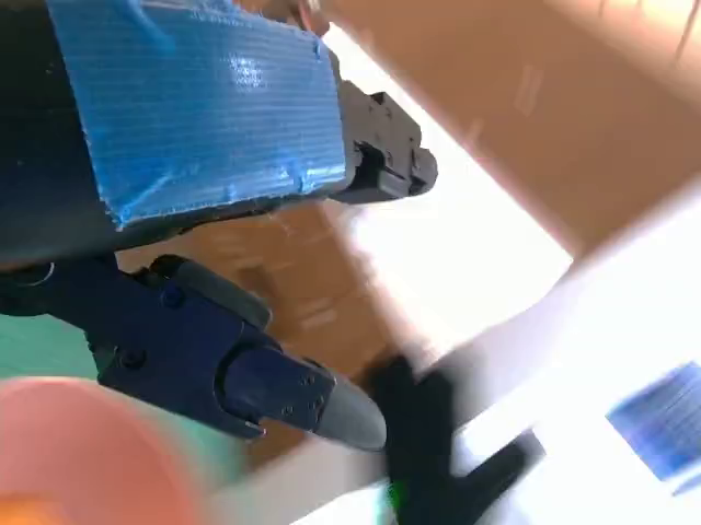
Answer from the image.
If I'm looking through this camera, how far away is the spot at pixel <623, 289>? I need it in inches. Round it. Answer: 35in
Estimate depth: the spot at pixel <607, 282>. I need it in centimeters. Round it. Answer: 89cm
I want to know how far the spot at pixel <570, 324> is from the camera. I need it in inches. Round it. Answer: 35in
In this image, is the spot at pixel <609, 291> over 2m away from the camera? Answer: no
